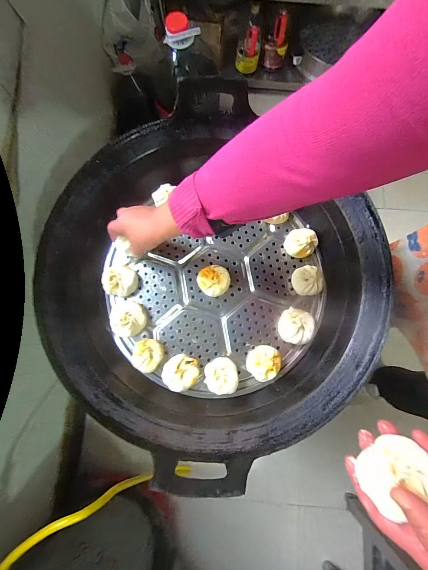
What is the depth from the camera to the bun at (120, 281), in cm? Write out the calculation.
Edges: (101, 281), (139, 281)
True span across the line of sight ≈ 7.6 cm
Apparent span = 139 - 101 = 38 px
Focal length ≈ 280 px
Distance from the camera = focal length · true span / apparent span = 280 · 7.6 / 38 = 56.0 cm
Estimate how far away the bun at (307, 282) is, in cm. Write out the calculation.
Edges: (290, 280), (324, 280)
True span across the line of sight ≈ 6.5 cm
Apparent span = 324 - 290 = 34 px
Distance from the camera = focal length · true span / apparent span = 280 · 6.5 / 34 = 53.5 cm
